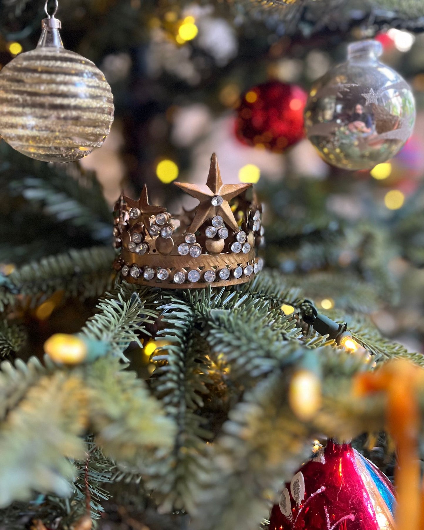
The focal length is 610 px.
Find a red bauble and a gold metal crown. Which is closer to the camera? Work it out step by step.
Red bauble: pixel (272, 116), depth ≈ 45.0 cm
Gold metal crown: pixel (190, 238), depth ≈ 31.7 cm
Compare the depths: 31.7 < 45.0
Closer: gold metal crown
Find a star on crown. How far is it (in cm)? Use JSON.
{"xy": [213, 198], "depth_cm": 31.8}
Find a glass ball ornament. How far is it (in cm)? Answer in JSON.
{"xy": [360, 110], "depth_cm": 33.0}
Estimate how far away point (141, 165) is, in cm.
50.8
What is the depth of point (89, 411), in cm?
22.3
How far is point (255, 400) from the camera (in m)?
0.222
